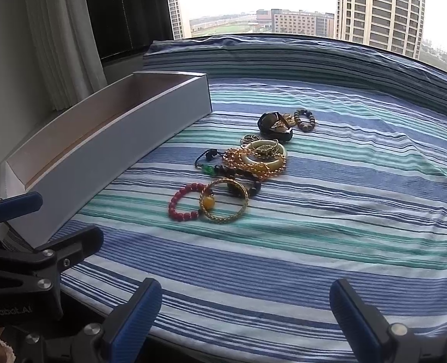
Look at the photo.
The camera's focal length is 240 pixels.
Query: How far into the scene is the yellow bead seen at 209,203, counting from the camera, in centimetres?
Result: It's 32.7 cm away.
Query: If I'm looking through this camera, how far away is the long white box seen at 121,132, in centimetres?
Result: Somewhere near 39.5 cm.
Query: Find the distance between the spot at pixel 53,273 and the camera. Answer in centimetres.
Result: Approximately 8.7 cm.
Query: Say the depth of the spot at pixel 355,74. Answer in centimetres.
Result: 61.7 cm.
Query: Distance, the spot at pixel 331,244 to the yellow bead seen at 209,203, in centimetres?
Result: Around 17.2 cm, point to point.
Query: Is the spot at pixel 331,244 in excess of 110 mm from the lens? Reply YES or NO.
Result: YES
